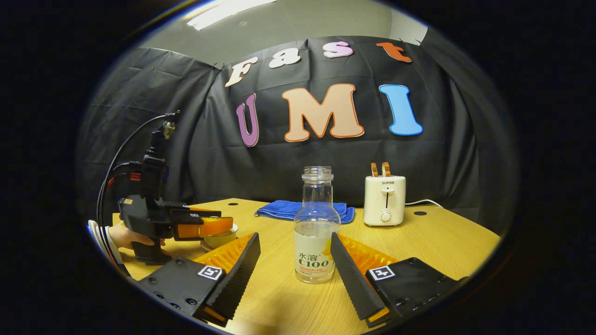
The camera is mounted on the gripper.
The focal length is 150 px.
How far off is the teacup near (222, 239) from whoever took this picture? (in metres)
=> 0.22 metres
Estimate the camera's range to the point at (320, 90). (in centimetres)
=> 62 centimetres
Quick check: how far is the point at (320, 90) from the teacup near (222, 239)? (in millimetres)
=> 765 millimetres
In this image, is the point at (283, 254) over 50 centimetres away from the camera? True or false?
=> false
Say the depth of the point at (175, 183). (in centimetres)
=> 62 centimetres
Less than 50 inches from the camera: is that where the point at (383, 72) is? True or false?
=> true
